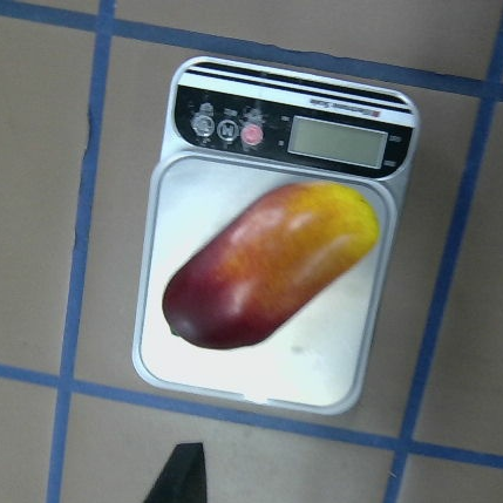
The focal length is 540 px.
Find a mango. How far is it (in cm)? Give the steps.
Position in the image: (305, 231)
Edges: (180, 336), (355, 190)
Size in the image = √((355 - 180)² + (336 - 190)²) = 228 px
True size ≈ 12.5 cm
Depth = focal length · true size / size in the image = 540 · 12.5 / 228 = 29.6 cm
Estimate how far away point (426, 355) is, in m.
0.363
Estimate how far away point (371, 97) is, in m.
0.312
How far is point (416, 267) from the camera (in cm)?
35.3
